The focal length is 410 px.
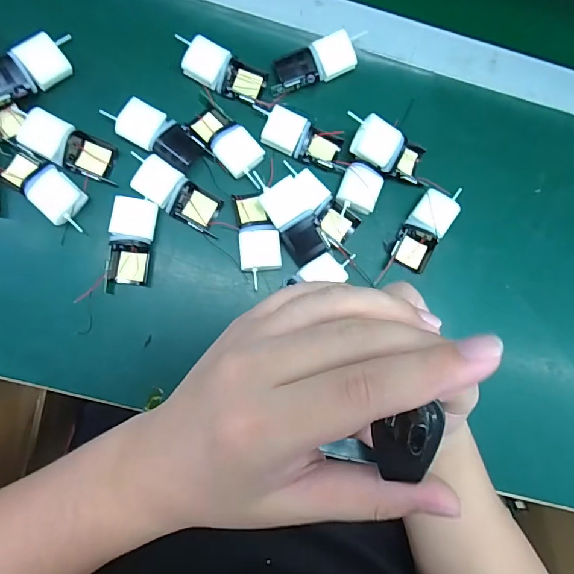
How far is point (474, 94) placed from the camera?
0.42 metres

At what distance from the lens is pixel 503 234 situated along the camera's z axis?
418 mm

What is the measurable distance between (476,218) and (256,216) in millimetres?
216

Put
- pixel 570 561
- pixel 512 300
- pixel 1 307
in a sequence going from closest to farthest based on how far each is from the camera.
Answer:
pixel 1 307
pixel 512 300
pixel 570 561

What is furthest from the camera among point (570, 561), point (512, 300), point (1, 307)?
point (570, 561)

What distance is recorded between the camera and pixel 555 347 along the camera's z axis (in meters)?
0.41

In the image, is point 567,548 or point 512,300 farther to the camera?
point 567,548

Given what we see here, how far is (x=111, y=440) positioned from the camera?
0.21m

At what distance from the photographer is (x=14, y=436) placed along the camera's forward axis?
1.385 ft

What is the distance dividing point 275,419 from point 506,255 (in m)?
0.36

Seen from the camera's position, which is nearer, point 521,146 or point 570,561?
point 521,146

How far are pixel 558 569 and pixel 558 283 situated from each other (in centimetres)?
73.5

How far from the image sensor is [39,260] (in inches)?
14.87

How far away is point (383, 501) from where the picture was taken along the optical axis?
0.16 meters

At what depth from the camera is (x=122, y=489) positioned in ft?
0.62

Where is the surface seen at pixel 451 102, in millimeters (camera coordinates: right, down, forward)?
(169, -189, 423)

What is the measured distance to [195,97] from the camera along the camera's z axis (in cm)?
39.8

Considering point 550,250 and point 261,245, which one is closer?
point 261,245

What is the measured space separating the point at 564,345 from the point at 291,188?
31.2cm

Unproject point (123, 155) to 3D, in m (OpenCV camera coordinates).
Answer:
(-0.150, -0.121, 0.380)

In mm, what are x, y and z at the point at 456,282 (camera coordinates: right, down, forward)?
(166, -4, 404)

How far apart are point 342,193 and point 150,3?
10.32 inches

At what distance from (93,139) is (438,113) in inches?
13.25
